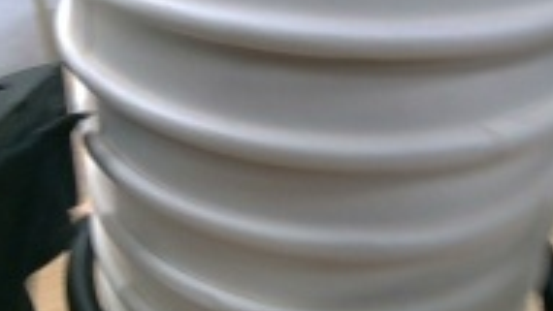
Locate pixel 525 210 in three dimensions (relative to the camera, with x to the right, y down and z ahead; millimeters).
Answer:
(34, 7, 86)

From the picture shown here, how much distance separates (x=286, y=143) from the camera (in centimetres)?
7.2

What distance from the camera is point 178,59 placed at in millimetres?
73

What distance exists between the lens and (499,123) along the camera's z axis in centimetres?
7.4

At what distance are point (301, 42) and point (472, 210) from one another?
3.4 centimetres

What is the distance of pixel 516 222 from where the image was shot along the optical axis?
86 millimetres

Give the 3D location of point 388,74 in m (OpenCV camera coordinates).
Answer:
(0.012, -0.009, 0.067)

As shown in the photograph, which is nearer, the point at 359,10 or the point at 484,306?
the point at 359,10

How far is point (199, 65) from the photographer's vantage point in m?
0.072

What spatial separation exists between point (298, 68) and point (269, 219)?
0.022m

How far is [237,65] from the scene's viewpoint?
0.070m

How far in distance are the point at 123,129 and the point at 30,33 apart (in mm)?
2056

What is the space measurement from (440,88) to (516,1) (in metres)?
0.012

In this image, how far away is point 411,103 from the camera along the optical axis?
0.069m

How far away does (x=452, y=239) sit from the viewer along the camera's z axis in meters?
0.082

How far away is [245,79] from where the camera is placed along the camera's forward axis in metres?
0.070

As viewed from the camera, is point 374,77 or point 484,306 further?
point 484,306

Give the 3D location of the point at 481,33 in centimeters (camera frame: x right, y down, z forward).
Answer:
(2.2, -1.3, 6.4)

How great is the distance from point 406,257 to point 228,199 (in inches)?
0.93

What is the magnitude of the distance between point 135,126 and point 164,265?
0.086 feet

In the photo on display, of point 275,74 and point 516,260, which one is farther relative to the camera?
point 516,260
